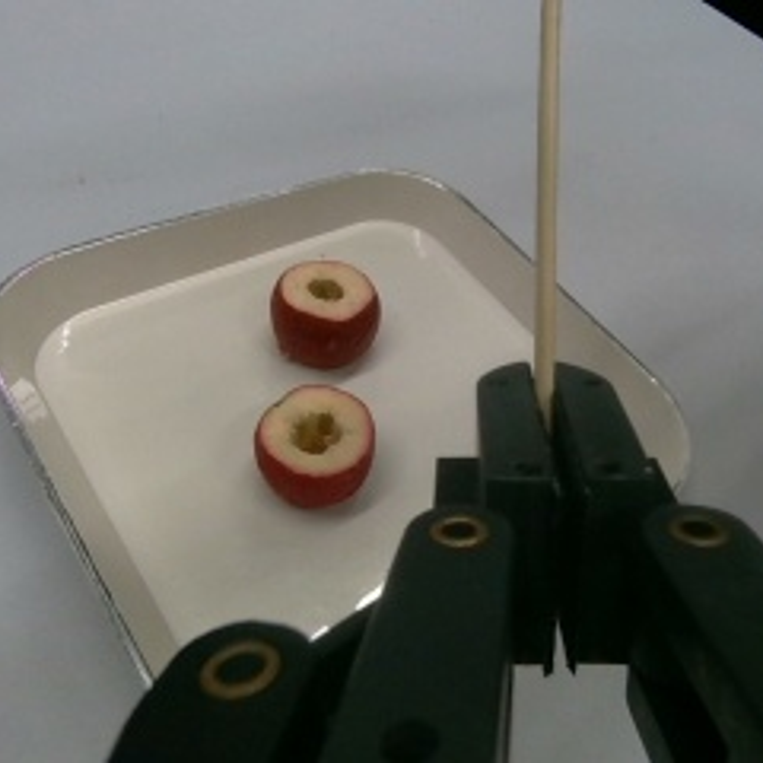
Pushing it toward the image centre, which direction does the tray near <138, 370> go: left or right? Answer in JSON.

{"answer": "right"}

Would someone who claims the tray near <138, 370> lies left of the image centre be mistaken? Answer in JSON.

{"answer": "no"}

